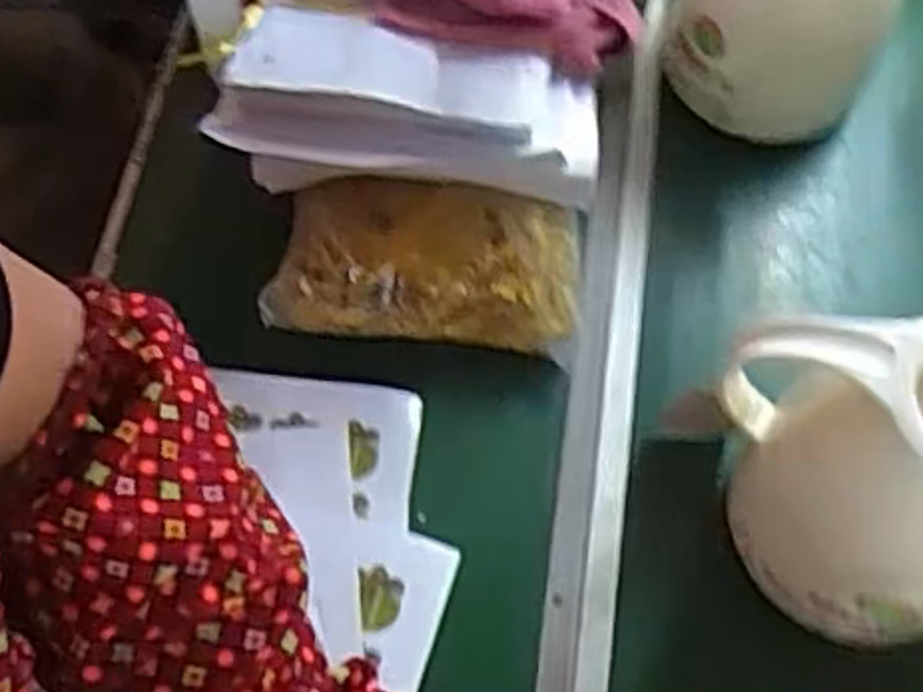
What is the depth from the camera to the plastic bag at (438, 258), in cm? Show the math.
Opposite edges: (263, 287), (577, 319)
Real size across the line of sight ≈ 18.7 cm
Size in the image = sqrt((577 - 263)^2 + (319 - 287)^2) = 316 px
Focal length ≈ 1120 px
Distance from the camera = focal length * real size / size in the image = 1120 * 18.7 / 316 = 66.3 cm
